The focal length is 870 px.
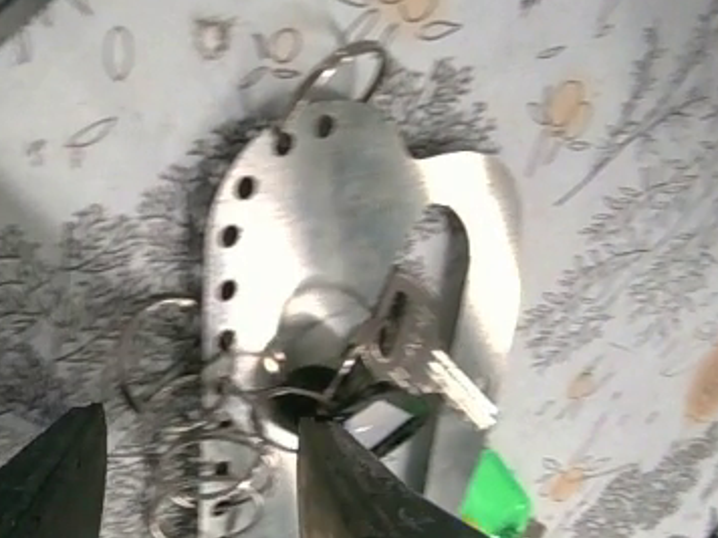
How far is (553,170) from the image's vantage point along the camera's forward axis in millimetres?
205

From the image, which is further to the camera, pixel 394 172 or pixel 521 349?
pixel 521 349

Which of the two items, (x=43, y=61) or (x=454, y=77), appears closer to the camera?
(x=43, y=61)

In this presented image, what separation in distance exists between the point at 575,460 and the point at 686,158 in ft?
0.317

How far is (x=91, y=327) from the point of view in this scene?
0.459 feet

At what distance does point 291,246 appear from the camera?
0.153 meters

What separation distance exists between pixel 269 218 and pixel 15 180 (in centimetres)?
4.4

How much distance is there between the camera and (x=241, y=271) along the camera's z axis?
149 millimetres

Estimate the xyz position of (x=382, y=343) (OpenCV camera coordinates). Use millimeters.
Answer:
(4, 15, 173)

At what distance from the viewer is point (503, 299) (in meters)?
0.209

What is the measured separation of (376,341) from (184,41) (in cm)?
6.9

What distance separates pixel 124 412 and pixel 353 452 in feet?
0.170

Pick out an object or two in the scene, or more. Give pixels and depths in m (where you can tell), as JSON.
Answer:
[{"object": "green tag", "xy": [493, 492], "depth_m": 0.245}, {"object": "keyring", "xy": [204, 492]}]

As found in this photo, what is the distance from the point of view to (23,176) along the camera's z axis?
4.77 inches

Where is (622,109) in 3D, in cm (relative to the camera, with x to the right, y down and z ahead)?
(5.8, -3.6, 21.1)

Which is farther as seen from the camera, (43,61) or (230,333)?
(230,333)

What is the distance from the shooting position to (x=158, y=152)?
13.5cm

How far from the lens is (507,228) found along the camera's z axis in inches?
7.86
